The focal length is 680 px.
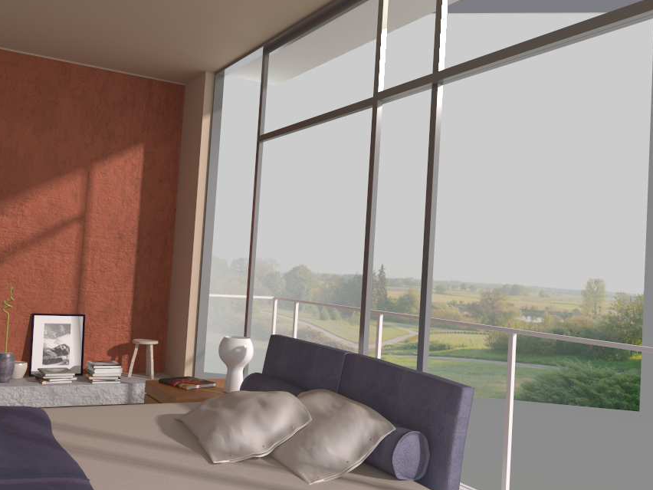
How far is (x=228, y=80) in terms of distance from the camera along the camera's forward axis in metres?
24.0

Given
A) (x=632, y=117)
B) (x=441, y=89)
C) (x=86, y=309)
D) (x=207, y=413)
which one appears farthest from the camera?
(x=632, y=117)

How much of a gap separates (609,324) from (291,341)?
20.2 m

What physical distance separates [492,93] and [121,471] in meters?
21.9

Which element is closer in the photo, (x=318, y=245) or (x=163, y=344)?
(x=163, y=344)

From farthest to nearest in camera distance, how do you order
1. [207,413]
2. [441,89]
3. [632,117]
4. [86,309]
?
[632,117] > [86,309] > [441,89] > [207,413]

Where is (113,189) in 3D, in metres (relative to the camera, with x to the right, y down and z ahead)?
(-2.03, -0.53, 6.44)

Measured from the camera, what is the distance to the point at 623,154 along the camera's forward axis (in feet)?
71.9

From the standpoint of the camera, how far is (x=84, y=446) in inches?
109

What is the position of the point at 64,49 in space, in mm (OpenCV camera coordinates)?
(-2297, -1715, 5899)

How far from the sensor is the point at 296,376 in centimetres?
368

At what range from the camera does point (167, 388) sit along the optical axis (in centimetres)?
422

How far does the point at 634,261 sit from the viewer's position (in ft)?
71.2

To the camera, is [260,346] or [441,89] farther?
[260,346]

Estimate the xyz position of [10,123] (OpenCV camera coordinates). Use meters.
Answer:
(-2.81, -1.08, 5.98)

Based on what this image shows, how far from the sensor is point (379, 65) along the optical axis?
4.01 m

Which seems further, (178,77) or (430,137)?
(178,77)

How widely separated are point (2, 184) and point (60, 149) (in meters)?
0.60

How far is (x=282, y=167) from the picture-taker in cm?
2358

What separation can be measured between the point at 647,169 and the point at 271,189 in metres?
12.2

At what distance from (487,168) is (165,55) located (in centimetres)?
1795

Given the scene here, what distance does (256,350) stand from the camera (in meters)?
23.4

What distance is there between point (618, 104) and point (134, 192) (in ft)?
64.1
